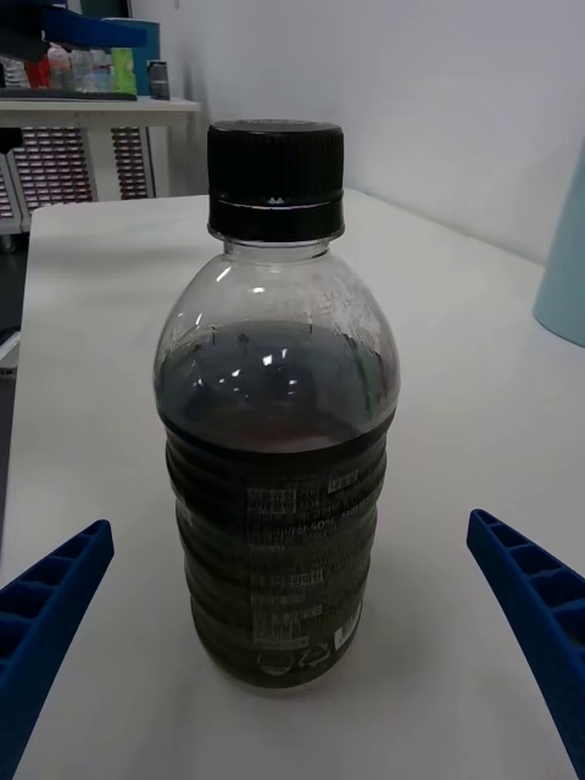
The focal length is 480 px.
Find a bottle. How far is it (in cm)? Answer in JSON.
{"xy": [277, 394], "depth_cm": 10.9}
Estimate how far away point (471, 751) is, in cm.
16.3
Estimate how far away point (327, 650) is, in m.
0.170
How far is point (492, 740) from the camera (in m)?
0.165
